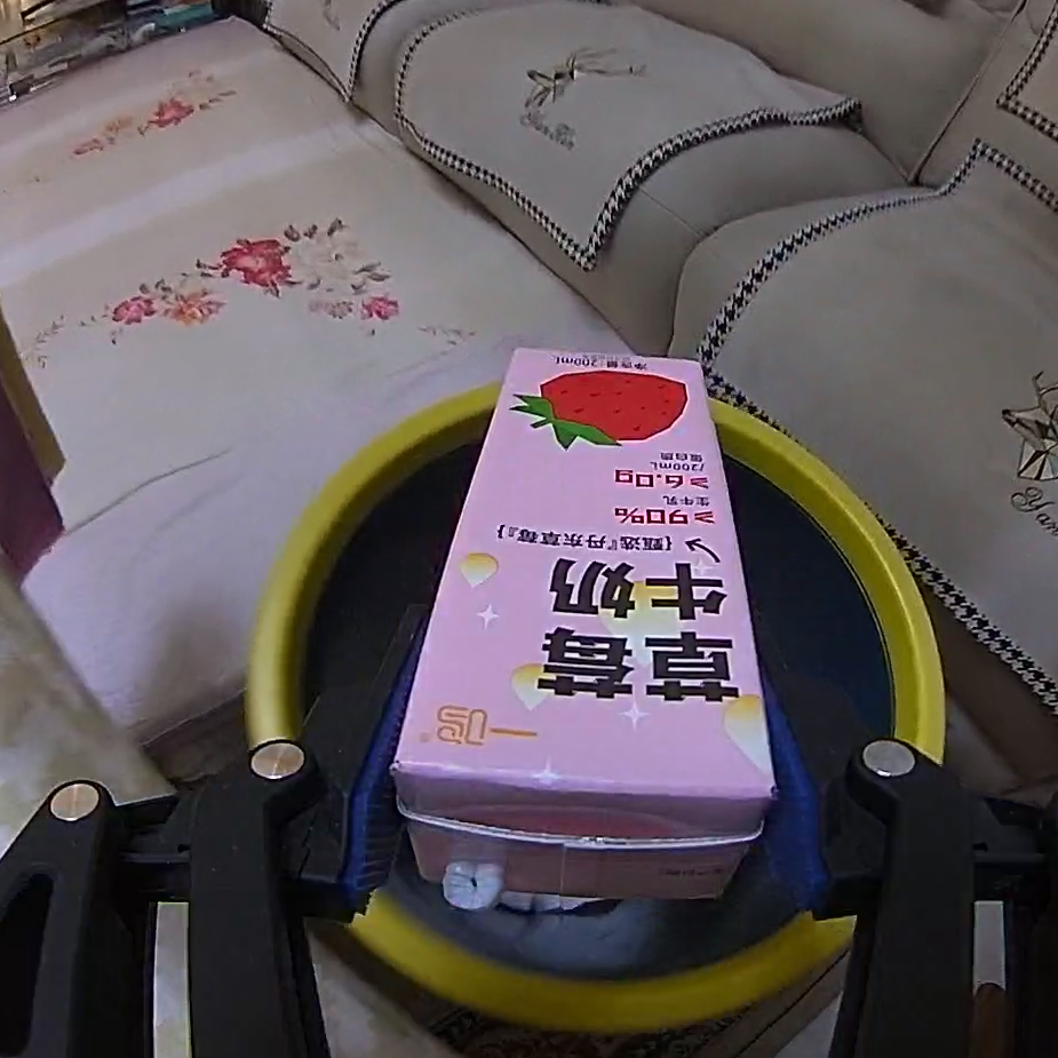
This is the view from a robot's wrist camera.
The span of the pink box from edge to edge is 47 millimeters.
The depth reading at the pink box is 85 millimeters.
